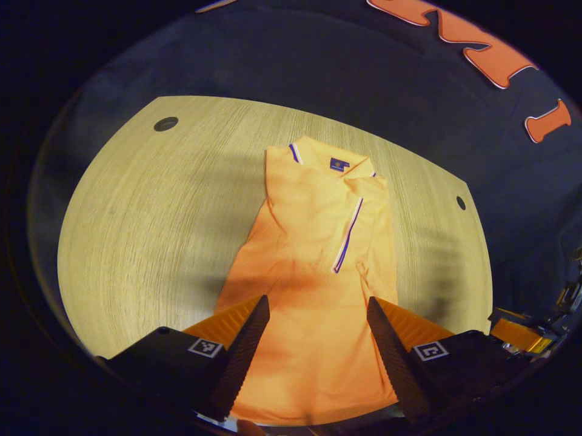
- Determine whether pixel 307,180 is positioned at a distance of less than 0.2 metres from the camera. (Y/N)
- N.
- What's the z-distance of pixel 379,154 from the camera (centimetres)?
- 40.9 centimetres.
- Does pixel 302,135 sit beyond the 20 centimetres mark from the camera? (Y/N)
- Y.
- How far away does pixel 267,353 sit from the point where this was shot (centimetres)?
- 18.6 centimetres.
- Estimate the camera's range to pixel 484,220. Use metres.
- 0.489 metres.
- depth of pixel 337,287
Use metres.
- 0.245 metres.
